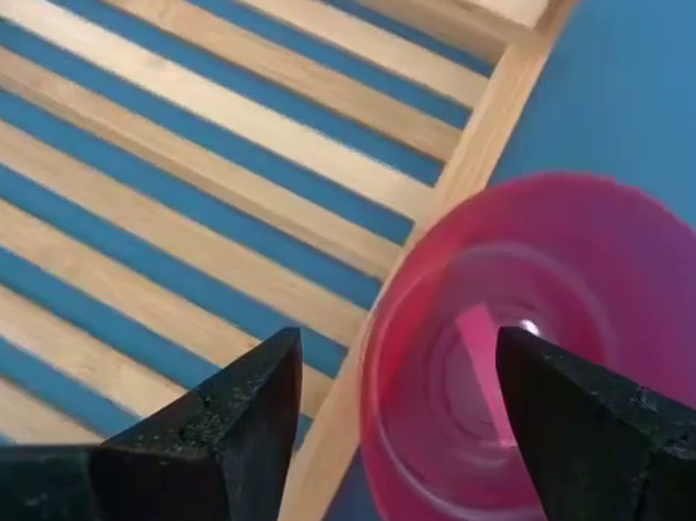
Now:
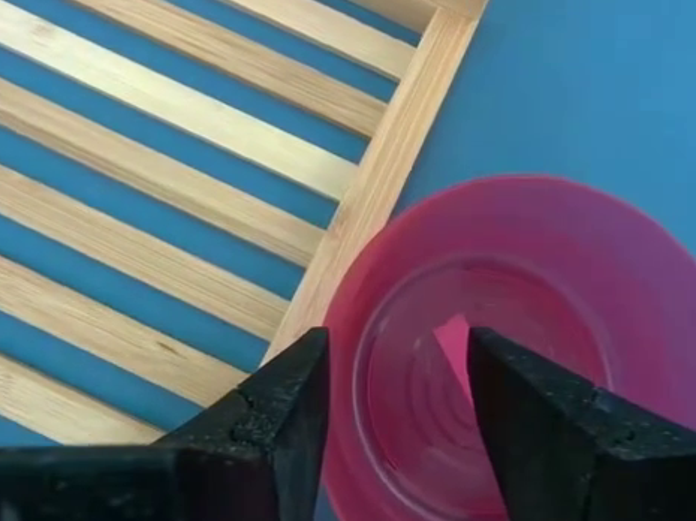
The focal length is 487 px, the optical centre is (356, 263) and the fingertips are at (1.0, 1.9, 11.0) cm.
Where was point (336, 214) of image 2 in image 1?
[411, 233]
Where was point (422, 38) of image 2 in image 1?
[495, 70]
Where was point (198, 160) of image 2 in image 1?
[287, 180]
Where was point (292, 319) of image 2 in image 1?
[366, 326]
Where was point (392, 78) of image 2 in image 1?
[466, 107]
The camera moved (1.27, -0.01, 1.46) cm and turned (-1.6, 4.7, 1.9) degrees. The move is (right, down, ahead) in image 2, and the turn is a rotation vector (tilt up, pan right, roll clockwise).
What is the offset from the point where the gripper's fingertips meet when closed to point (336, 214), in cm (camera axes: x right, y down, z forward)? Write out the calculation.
In image 1: (411, 233)
Lens distortion: small
Corrected for the turn = (411, 233) rotated by (1.6, -4.7, -1.9) degrees = (370, 218)
Shift in x = 370 - 336 = 34 px
Pixels from centre = 370 - 356 = 14 px
Depth = (focal length * move right - pixels from centre * move ahead) / shift = (487 * 1.27 - 14 * 1.46) / 34 = (618.49 - 20.44) / 34 = 598.05 / 34 = 17.6 cm
Right of the camera = (x - centre x) * depth / focal length = (336 - 356) * 17.6 / 487 = -0.7 cm
Down from the camera = (y - centre y) * depth / focal length = (214 - 263) * 17.6 / 487 = -1.8 cm
Offset = (right, down, depth) - fingertips = (-0.7, -1.8, 17.6) - (1.0, 1.9, 11.0) = (-1.7, -3.7, 6.6) cm
Between the fingers? no
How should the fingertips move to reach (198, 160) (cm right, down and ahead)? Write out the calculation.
In image 1: (287, 180)
Lens distortion: small
Corrected for the turn = (287, 180) rotated by (1.6, -4.7, -1.9) degrees = (242, 168)
Shift in x = 242 - 198 = 44 px
Pixels from centre = 242 - 356 = -114 px
Depth = (focal length * move right - pixels from centre * move ahead) / shift = (487 * 1.27 - (-114) * 1.46) / 44 = (618.49 - (-166.44)) / 44 = 784.93 / 44 = 17.8 cm
Right of the camera = (x - centre x) * depth / focal length = (198 - 356) * 17.8 / 487 = -5.8 cm
Down from the camera = (y - centre y) * depth / focal length = (160 - 263) * 17.8 / 487 = -3.8 cm
Offset = (right, down, depth) - fingertips = (-5.8, -3.8, 17.8) - (1.0, 1.9, 11.0) = (-6.8, -5.7, 6.8) cm
Between the fingers? no
